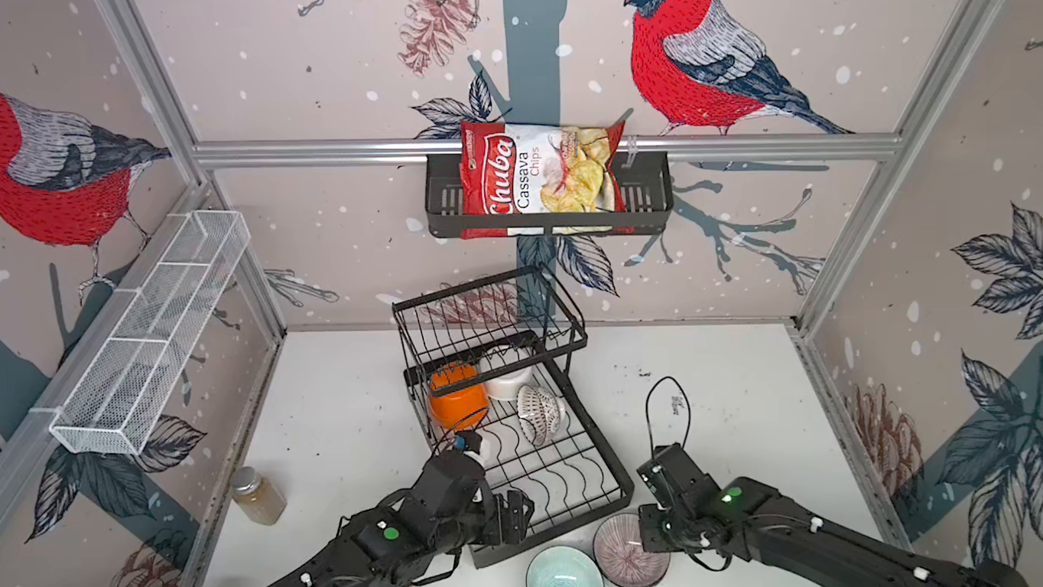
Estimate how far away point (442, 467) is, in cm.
60.7
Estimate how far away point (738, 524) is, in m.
0.58
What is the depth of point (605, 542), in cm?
87.4
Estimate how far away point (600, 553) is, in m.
0.86
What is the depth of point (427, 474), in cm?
60.8
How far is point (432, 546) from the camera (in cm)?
60.5
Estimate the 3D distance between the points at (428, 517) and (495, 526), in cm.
12.9
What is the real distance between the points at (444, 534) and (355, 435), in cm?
48.1
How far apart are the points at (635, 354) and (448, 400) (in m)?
0.43
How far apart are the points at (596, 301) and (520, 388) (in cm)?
32.6
